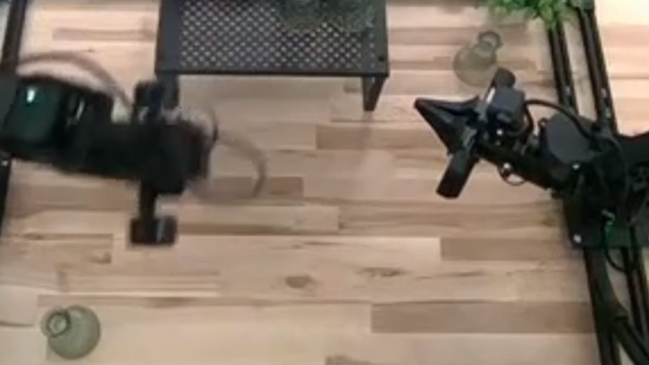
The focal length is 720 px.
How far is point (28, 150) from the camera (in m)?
0.621
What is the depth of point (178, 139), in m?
0.660
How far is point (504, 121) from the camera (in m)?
0.835
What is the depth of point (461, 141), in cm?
89.9
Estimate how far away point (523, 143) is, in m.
0.879
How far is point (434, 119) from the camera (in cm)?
92.6
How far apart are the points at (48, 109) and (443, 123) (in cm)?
50.8
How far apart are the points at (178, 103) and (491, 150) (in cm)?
39.3
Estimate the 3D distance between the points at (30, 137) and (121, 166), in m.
0.081
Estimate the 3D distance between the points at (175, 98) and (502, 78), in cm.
43.1
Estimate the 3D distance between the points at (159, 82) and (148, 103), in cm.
2.6
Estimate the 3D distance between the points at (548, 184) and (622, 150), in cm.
9.3
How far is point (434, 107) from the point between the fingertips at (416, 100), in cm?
2.7
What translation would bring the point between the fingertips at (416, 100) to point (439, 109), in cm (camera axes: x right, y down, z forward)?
2.5, 1.1, -1.9
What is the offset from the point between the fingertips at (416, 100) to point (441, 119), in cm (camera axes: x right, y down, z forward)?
2.6, 2.3, -2.8
